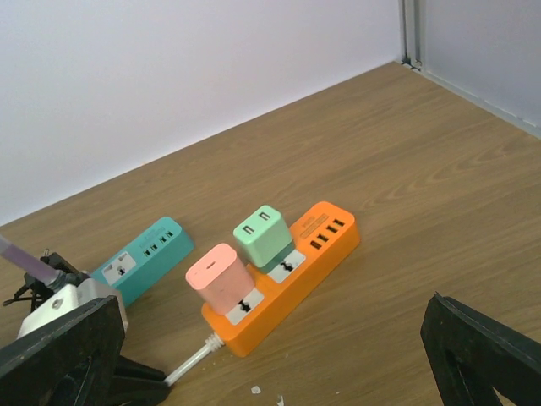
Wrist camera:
Of pixel [127, 249] and pixel [250, 168], which sits deeper in the scene?
Answer:
Pixel [250, 168].
What's the 3D distance pixel [511, 82] to pixel [400, 188]? Answer in meters.
Answer:
0.233 m.
Quick check: how far is pixel [250, 168] from pixel [127, 249]? Answer in meters.
Answer:
0.193 m.
